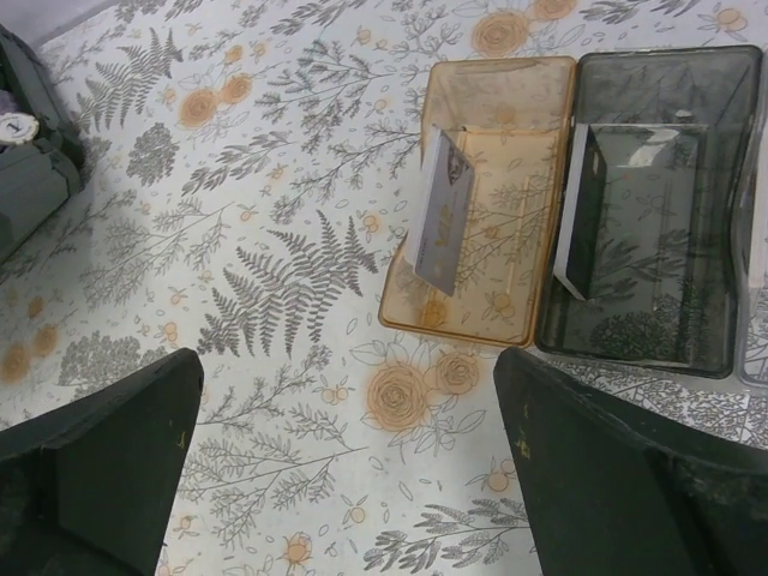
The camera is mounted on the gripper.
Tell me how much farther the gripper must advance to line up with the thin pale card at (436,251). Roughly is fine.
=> 14 centimeters
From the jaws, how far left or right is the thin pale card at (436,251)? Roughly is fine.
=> Right 5 centimeters
